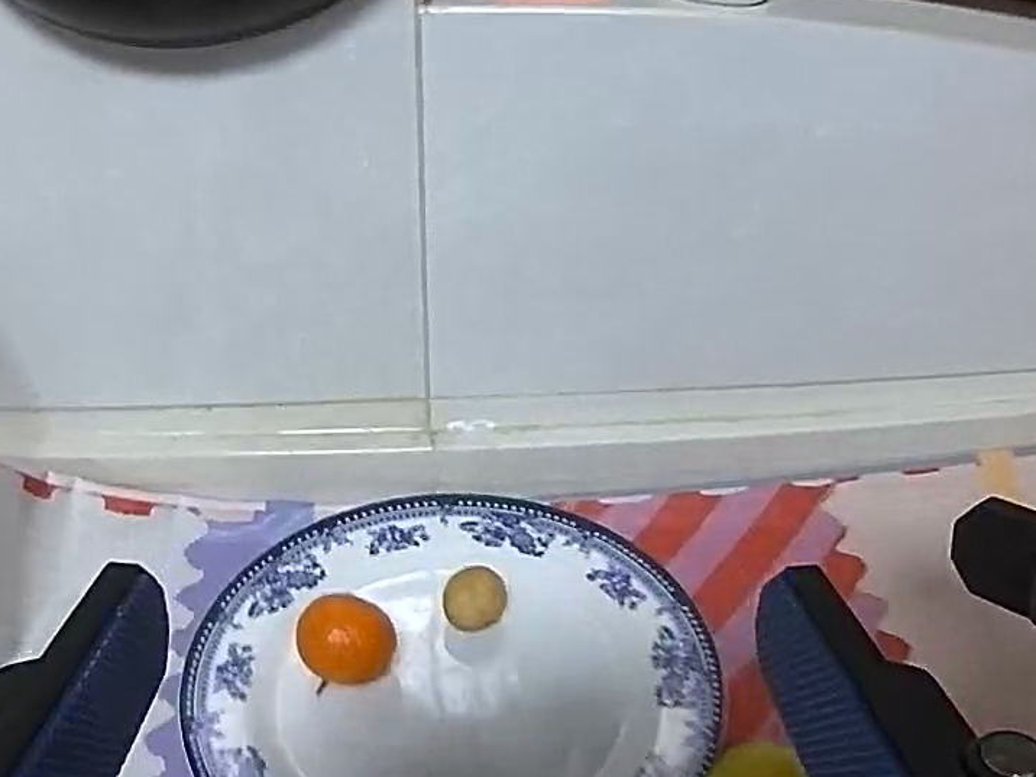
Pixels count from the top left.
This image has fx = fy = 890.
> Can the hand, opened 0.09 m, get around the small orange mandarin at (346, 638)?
Yes.
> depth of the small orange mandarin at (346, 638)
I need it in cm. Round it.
About 33 cm from the camera.
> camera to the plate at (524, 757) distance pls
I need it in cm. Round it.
31 cm from the camera.
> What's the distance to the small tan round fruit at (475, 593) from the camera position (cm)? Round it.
I'd say 37 cm.
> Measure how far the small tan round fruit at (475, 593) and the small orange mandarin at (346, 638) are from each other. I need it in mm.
Approximately 62 mm.
